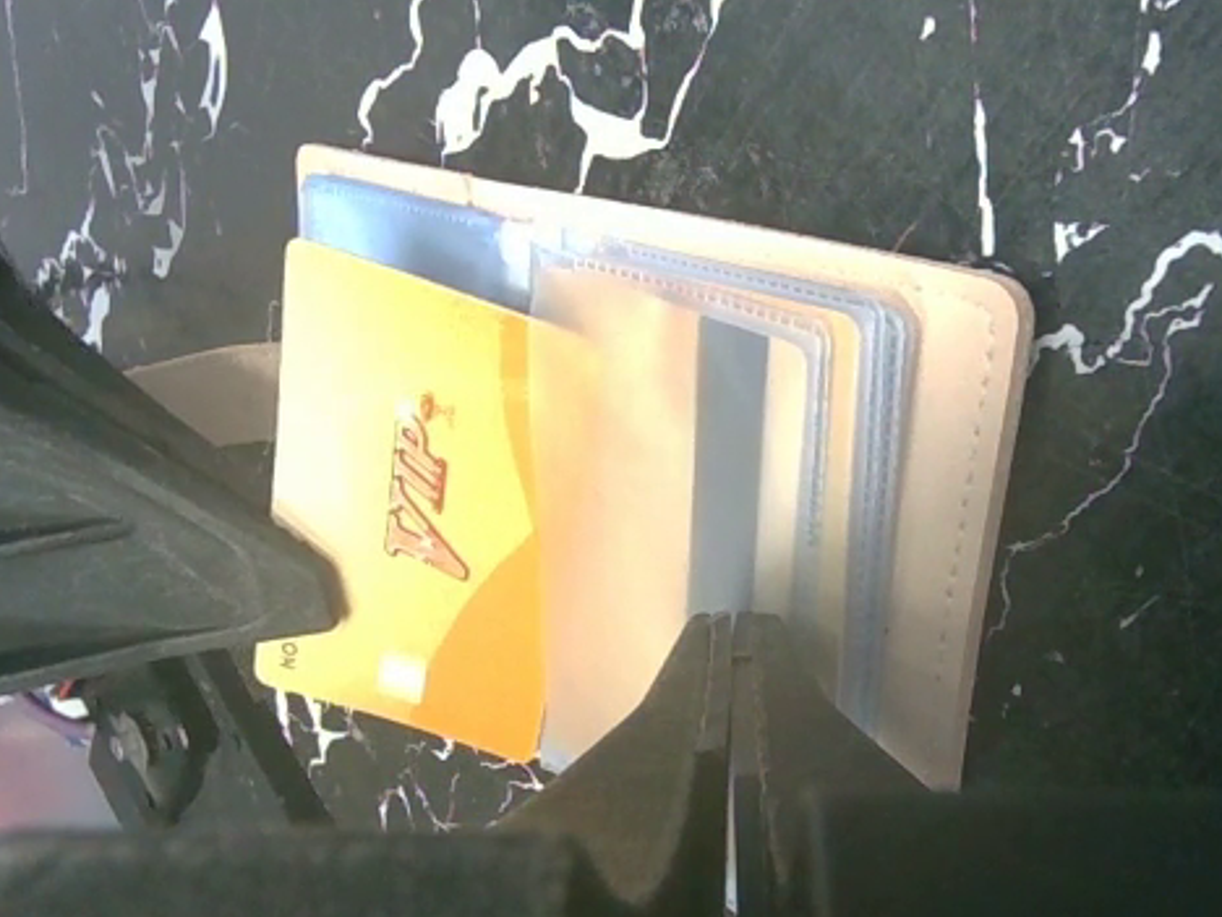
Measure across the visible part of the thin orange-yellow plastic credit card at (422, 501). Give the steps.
Real size ≈ 4.6 cm
Edge pixels: (276, 483), (540, 517)
Size in the image = √((540 - 276)² + (517 - 483)²) = 266 px
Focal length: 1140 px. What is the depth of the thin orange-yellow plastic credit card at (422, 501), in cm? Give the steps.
Distance = focal length × real size / size in the image = 1140 × 4.6 / 266 = 19.7 cm
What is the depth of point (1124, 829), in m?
0.036
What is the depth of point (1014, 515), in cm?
13.7
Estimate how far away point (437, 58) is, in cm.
18.8
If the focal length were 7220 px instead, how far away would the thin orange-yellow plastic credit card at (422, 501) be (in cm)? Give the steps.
Distance = focal length × real size / size in the image = 7220 × 4.6 / 266 = 124.9 cm
